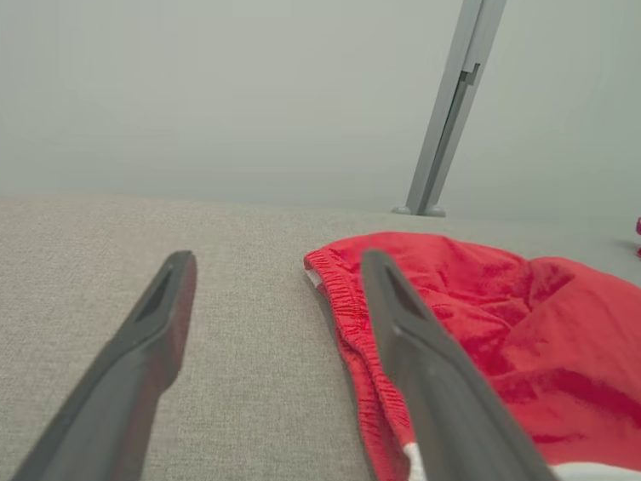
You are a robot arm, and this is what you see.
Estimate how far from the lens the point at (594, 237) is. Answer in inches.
approximately 20.3 in

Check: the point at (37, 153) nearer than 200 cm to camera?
yep

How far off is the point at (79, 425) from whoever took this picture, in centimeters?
approximately 5.9 cm

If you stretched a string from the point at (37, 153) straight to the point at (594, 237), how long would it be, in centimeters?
approximately 82.3 cm

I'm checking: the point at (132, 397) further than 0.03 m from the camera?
yep

